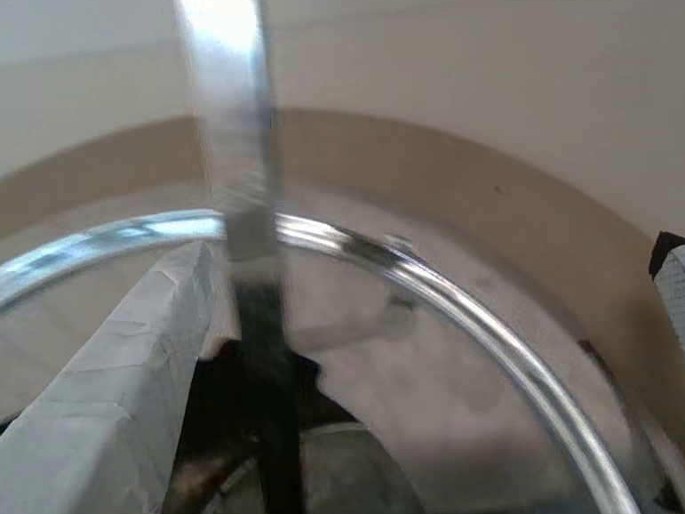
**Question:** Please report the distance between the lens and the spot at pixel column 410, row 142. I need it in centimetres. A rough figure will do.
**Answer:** 17 centimetres

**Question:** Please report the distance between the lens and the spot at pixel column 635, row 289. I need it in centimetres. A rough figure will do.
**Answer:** 13 centimetres

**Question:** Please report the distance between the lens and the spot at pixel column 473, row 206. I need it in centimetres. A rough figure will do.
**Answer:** 15 centimetres

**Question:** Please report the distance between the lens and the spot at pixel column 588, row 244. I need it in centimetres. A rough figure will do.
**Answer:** 14 centimetres

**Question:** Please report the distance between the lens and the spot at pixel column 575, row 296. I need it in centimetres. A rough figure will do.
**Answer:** 13 centimetres

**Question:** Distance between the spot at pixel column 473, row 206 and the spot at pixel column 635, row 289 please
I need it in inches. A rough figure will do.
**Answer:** 2 inches

